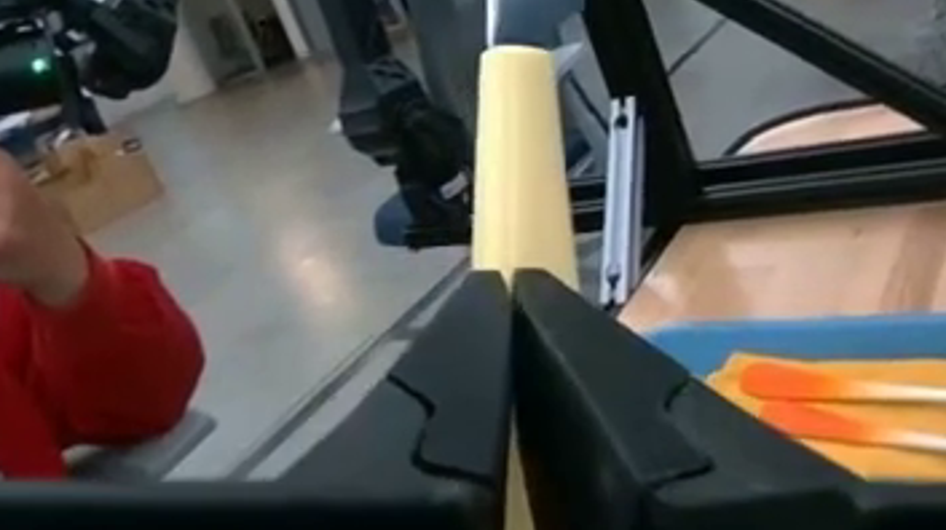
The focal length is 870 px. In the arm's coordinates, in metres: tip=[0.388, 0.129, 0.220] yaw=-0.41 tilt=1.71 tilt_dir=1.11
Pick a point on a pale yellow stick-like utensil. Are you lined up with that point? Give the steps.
Pale yellow stick-like utensil: at (521, 178)
Where the gripper would land if it went straight down: (502, 304)
Error right in the picture ~ 0.008 m
Error up in the picture ~ 0.005 m
Picture right, in the arm's axes = (cos(yaw), sin(yaw)) = (cos(-0.41), sin(-0.41)) = (0.917, -0.399)
Picture up, in the arm's axes = (-sin(yaw), cos(yaw)) = (0.399, 0.917)
Move = error right * picture right + error up * picture up = 0.008 * (0.917, -0.399) + 0.005 * (0.399, 0.917) = (0.009, 0.001) m
Target = tip + move = (0.388, 0.129) + (0.009, 0.001) = (0.397, 0.130) m
Length of the move = sqrt(0.009**2 + 0.001**2) = 0.009 m
Lined up (within 0.02 m)? 0.009 < 0.02, so yes
